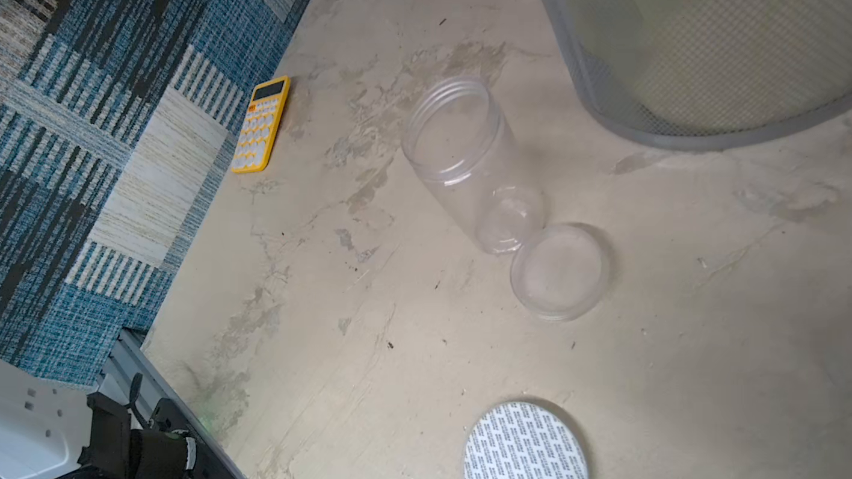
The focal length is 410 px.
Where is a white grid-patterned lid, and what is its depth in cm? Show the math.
Position in the image: (526, 474)
Edge pixels: (463, 475), (589, 475)
Size in the image = 589 - 463 = 126 px
Real size ≈ 8.3 cm
Distance = focal length × real size / size in the image = 410 × 8.3 / 126 = 27.0 cm
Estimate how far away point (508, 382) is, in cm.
30.1
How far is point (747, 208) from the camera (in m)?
0.25
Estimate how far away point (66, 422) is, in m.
0.35
